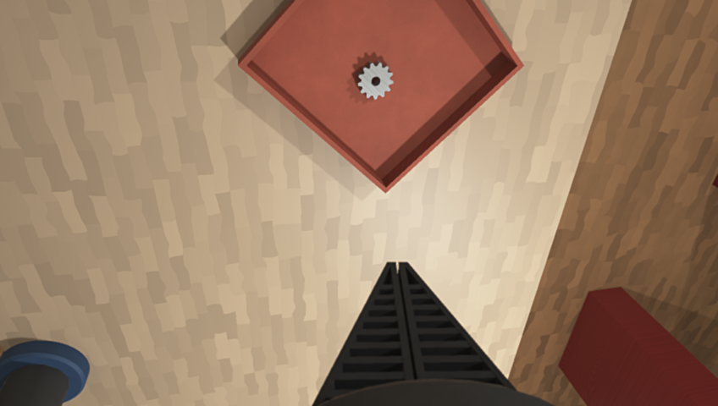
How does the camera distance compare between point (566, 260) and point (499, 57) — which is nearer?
point (499, 57)

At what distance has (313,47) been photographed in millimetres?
378

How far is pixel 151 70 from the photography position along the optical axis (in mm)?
363

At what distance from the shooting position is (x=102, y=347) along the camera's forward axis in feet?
1.646

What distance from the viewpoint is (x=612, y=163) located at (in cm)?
140.9

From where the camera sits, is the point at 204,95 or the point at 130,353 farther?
the point at 130,353

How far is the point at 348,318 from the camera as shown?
1.851 ft

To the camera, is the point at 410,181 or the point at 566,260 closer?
the point at 410,181

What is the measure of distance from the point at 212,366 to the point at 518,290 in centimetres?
42.2

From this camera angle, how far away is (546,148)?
0.492 m

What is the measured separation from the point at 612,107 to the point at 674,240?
736mm

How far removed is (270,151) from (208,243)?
123 mm

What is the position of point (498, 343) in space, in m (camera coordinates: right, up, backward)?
(0.211, -0.214, -0.663)

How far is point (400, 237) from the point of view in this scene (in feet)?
1.683

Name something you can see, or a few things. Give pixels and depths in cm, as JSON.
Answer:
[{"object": "tray", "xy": [422, 60], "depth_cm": 40.5}, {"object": "gear", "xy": [369, 74], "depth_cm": 39.2}]

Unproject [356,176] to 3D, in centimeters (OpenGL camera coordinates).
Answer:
(-0.3, 2.8, -45.7)

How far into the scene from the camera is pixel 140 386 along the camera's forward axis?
0.547 m

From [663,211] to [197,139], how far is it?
1.718 m
